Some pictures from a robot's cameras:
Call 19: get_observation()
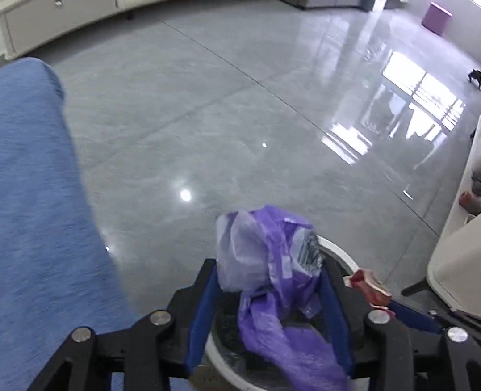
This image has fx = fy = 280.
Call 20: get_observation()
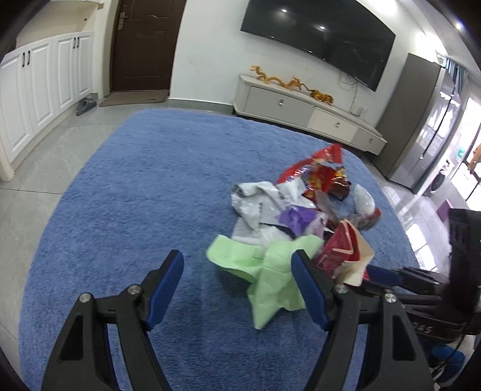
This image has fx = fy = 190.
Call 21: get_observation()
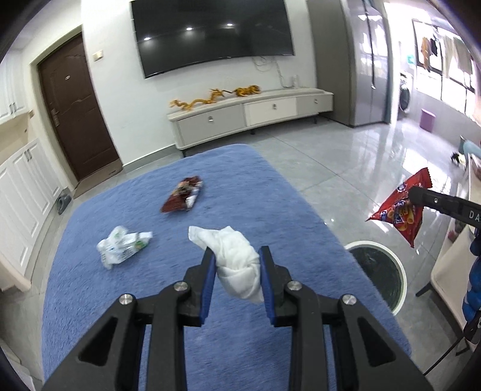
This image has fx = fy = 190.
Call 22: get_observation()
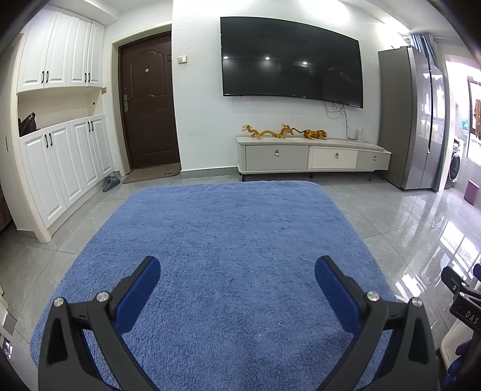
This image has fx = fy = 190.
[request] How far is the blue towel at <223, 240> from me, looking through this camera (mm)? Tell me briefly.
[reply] Its depth is about 320 mm.
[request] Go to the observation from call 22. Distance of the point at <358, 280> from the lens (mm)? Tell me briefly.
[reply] Depth: 215 mm.
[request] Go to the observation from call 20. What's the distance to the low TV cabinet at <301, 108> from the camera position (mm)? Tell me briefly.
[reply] The camera is 1341 mm from the low TV cabinet at <301, 108>.
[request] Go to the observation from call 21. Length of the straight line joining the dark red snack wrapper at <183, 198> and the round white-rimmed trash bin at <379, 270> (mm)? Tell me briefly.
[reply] Close to 573 mm.
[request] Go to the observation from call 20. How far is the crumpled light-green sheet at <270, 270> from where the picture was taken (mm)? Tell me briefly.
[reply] Looks like 120 mm.
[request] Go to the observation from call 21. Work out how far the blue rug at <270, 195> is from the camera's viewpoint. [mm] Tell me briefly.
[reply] 320 mm, roughly.
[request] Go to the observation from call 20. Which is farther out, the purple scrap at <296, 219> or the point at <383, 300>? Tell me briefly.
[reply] Probably the purple scrap at <296, 219>.
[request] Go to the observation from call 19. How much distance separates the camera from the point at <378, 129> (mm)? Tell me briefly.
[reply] Maybe 959 mm.
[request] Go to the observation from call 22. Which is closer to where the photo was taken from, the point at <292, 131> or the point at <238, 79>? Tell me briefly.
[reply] The closer one is the point at <238, 79>.
